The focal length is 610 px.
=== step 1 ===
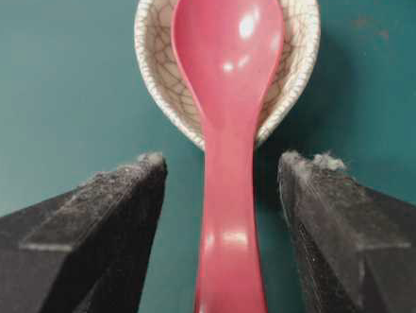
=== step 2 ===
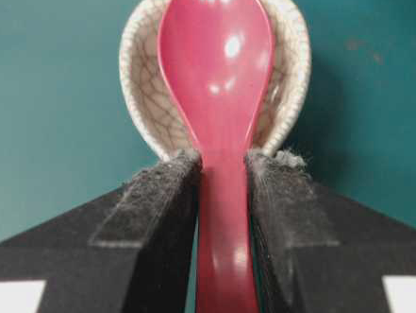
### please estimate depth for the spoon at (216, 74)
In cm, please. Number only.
18.8

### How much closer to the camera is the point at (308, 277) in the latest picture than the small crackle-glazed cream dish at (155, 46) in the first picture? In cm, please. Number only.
12.2

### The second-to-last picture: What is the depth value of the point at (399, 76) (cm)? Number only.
21.4

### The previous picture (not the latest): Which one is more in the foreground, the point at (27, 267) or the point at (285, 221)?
point at (27, 267)

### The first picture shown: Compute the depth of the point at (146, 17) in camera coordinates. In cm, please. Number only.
20.5

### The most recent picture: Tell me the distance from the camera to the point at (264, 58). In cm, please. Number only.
18.5

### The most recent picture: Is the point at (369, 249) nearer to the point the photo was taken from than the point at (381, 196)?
yes

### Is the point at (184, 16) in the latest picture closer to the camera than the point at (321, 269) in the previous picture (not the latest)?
no

